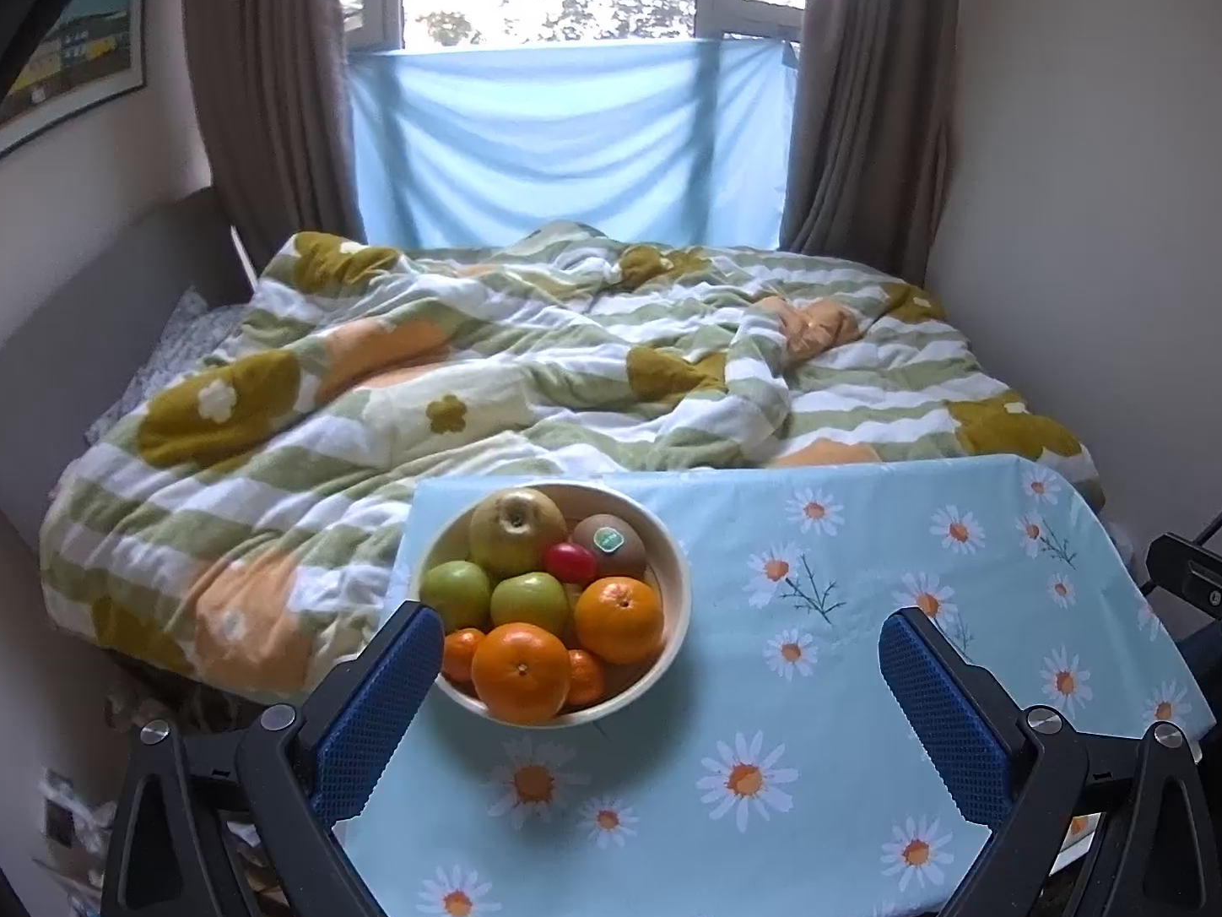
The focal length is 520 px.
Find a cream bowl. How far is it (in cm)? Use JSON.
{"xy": [676, 618], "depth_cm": 33.3}
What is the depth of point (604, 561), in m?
0.35
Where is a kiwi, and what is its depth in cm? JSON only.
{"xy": [610, 545], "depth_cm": 36.0}
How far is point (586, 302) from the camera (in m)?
1.08
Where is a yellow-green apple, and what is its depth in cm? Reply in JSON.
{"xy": [516, 524], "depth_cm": 34.7}
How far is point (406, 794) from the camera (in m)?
0.25
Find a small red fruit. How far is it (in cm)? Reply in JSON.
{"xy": [569, 561], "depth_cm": 34.1}
